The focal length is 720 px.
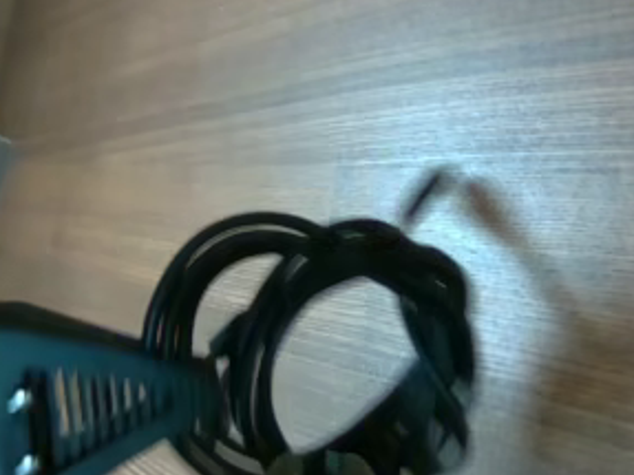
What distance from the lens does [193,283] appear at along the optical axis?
25.3 centimetres

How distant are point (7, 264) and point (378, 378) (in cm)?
52.8

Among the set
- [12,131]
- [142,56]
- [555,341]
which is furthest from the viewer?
[12,131]

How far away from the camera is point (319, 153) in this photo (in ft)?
1.475

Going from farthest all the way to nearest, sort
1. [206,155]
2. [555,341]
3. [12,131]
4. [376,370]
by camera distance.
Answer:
1. [12,131]
2. [206,155]
3. [376,370]
4. [555,341]

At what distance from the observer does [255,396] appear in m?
0.244

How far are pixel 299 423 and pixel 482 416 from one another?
124mm

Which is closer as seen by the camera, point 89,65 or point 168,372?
point 168,372

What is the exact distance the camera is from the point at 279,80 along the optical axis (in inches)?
19.32

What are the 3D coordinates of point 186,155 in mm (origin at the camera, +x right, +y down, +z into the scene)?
(-101, -64, 556)

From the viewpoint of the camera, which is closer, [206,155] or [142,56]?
[206,155]

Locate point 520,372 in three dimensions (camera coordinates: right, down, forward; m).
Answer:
(0.094, 0.062, 0.330)

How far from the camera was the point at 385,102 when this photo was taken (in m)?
0.418

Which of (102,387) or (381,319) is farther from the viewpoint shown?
(381,319)

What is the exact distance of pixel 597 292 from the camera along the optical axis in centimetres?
31.1

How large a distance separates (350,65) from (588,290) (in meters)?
0.208

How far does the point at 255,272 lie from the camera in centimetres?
47.4

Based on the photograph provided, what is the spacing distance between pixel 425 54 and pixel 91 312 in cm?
37.6

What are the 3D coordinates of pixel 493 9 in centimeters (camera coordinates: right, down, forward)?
(9.3, -12.0, 37.3)

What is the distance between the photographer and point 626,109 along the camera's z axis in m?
0.314

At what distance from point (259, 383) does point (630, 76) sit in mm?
212

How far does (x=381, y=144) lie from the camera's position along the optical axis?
0.414m

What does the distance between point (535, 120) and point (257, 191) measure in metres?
0.206
